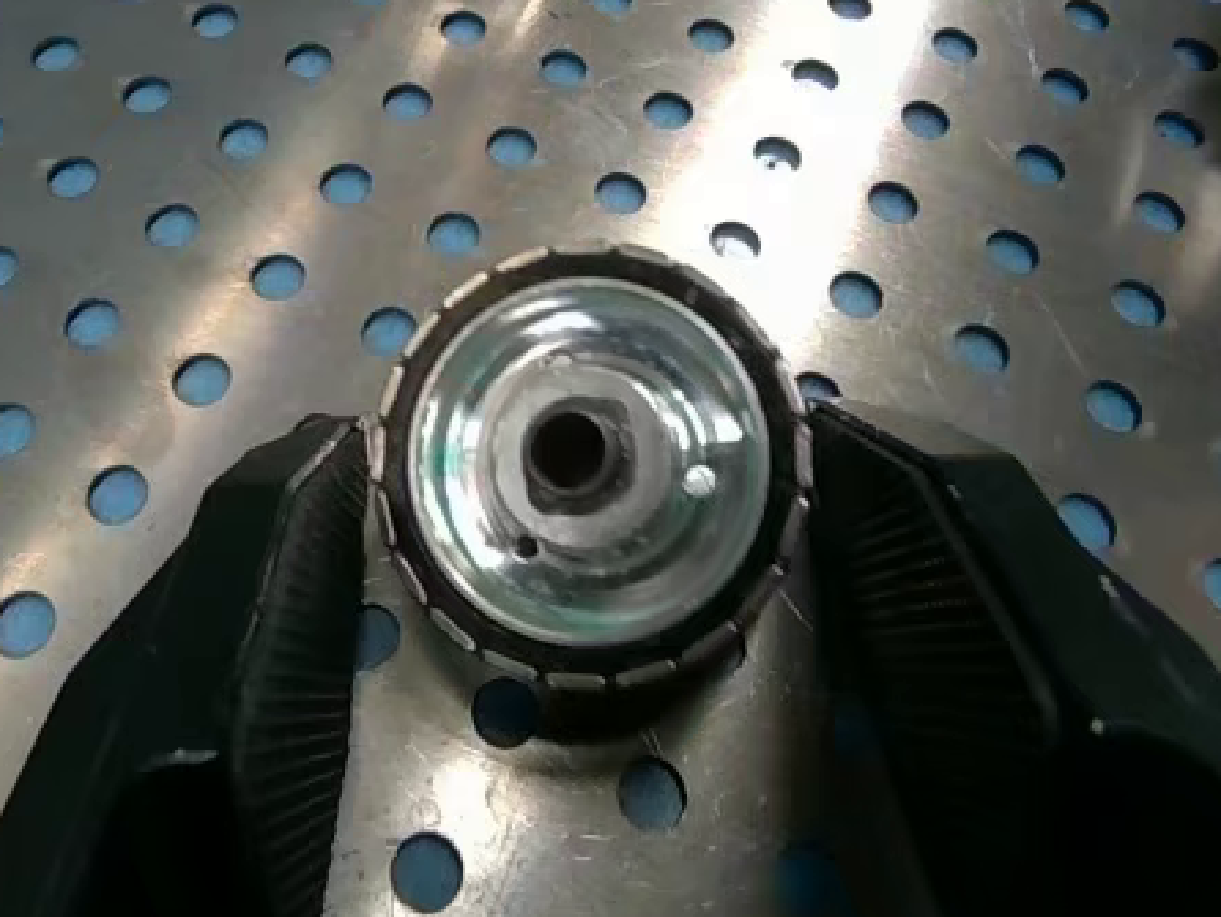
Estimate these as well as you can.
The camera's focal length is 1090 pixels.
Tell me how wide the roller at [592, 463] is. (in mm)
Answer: Close to 41 mm.
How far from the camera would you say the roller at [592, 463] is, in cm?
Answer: Close to 10.1 cm.
